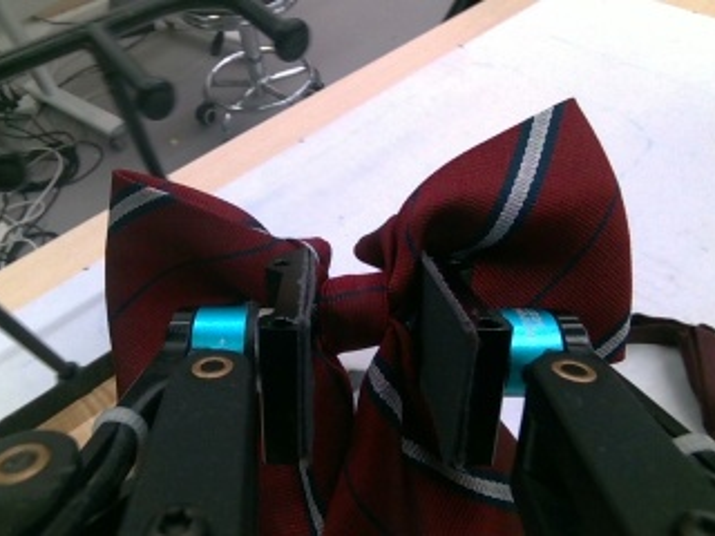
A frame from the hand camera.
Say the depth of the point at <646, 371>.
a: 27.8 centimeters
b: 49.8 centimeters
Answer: a
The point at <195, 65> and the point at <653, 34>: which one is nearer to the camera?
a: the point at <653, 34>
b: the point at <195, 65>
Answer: a
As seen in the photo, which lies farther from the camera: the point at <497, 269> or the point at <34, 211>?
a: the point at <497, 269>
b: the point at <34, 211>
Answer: b
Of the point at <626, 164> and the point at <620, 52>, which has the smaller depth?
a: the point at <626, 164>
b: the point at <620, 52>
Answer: a
